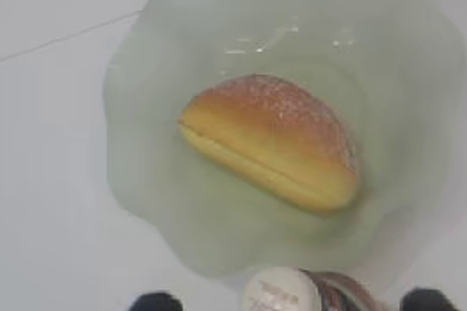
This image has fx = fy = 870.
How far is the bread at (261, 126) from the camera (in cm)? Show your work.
Actual span ≈ 10.5 cm
Endpoints: (202, 92), (357, 182)
Span in pixels = sqrt((357 - 202)^2 + (182 - 92)^2) = 179 px
Depth = focal length * actual span / span in pixels = 870 * 10.5 / 179 = 51.0 cm
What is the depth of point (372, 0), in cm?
53.3
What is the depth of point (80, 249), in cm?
56.8
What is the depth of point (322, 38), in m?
0.56
